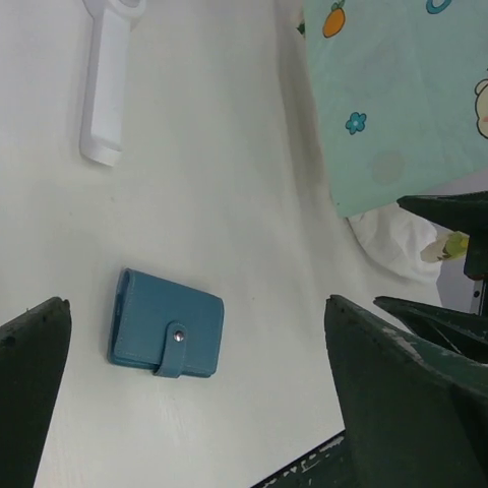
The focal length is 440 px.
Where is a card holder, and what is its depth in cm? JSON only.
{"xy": [168, 315], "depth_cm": 37.1}
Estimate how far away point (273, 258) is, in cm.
50.4
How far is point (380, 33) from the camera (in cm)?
46.5
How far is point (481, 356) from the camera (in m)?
0.311
